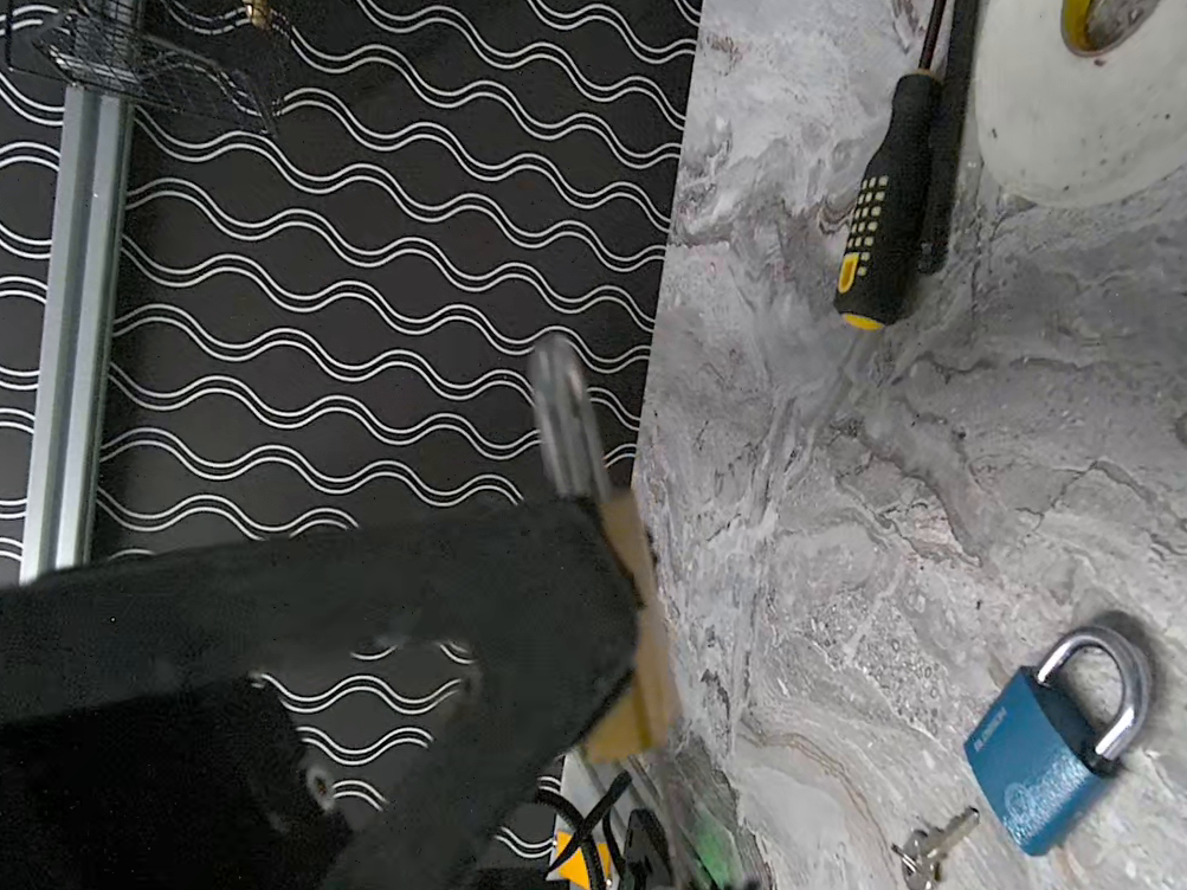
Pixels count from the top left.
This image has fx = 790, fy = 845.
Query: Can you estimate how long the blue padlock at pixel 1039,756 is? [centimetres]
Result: around 6.2 cm
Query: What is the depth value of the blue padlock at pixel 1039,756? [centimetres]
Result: around 22.2 cm
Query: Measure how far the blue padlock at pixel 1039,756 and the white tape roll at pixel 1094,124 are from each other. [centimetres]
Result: around 17.3 cm
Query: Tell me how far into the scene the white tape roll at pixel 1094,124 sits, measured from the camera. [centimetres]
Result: around 23.4 cm
